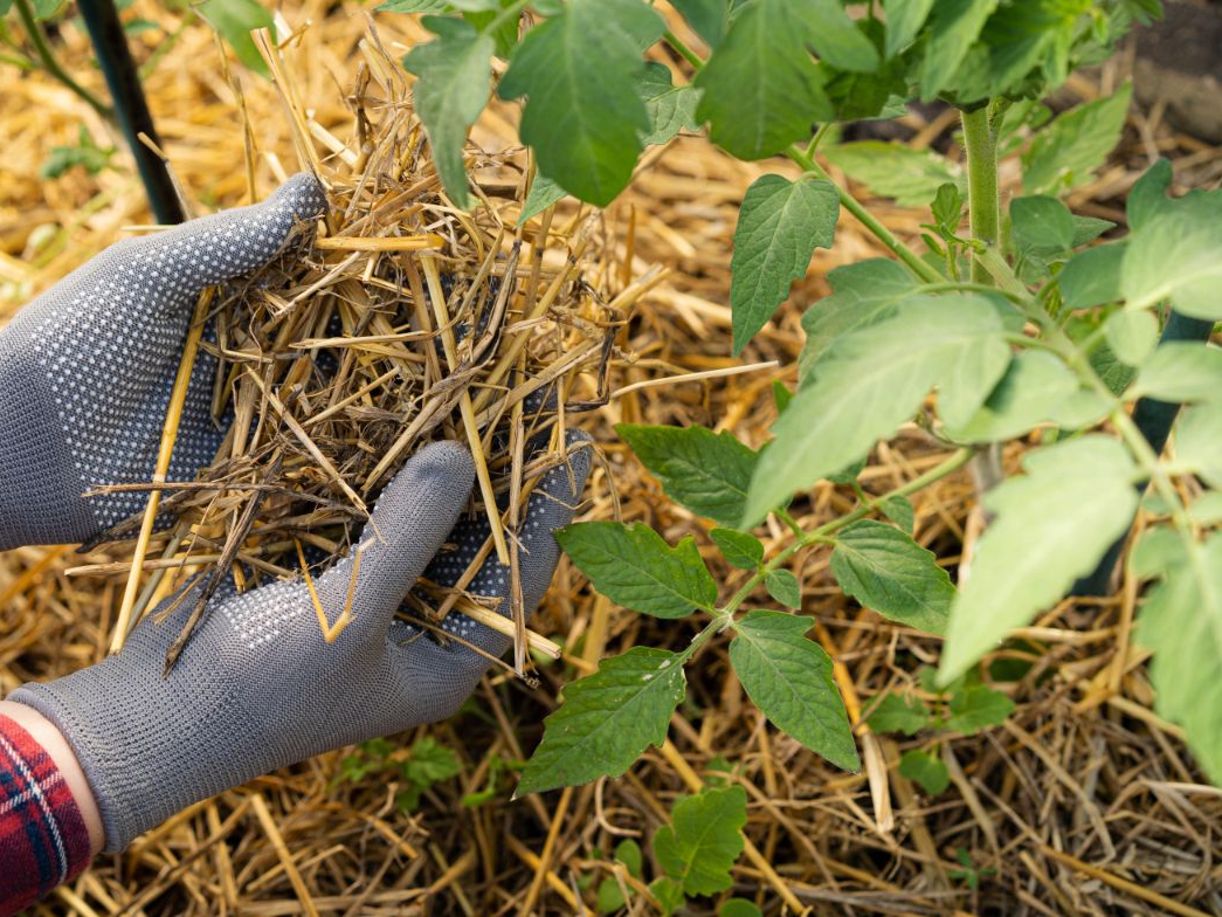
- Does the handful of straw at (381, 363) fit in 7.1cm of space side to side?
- no
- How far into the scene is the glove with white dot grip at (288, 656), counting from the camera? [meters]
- I'd say 0.599m.
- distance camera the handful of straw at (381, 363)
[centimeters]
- It's 63.8cm away.
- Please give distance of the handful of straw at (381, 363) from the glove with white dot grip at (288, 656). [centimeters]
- Just about 11.6cm.
